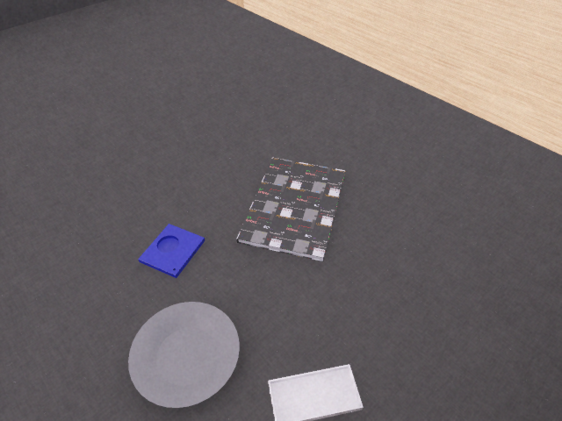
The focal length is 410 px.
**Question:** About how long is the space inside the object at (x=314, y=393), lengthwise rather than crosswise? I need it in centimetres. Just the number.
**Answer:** 11

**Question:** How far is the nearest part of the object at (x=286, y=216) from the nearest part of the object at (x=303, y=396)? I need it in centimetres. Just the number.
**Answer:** 17

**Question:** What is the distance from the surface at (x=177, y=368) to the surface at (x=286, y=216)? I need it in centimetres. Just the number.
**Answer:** 30

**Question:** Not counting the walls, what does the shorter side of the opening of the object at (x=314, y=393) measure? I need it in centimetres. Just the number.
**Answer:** 5

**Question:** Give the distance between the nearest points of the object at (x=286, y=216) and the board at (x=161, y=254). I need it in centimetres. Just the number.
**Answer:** 5

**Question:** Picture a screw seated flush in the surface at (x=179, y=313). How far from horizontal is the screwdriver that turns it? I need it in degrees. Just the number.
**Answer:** 61

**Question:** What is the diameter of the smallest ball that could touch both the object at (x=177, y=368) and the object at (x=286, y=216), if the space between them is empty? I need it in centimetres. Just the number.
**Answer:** 13

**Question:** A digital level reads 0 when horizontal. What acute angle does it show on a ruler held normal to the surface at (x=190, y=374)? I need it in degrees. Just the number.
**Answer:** 90

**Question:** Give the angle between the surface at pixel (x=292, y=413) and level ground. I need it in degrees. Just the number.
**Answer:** 0

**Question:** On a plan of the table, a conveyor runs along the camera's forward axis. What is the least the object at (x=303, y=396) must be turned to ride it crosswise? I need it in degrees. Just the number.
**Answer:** 11

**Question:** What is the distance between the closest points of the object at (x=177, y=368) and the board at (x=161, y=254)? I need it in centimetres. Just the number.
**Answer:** 6

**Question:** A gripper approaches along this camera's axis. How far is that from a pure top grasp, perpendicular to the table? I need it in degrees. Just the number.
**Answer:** 43

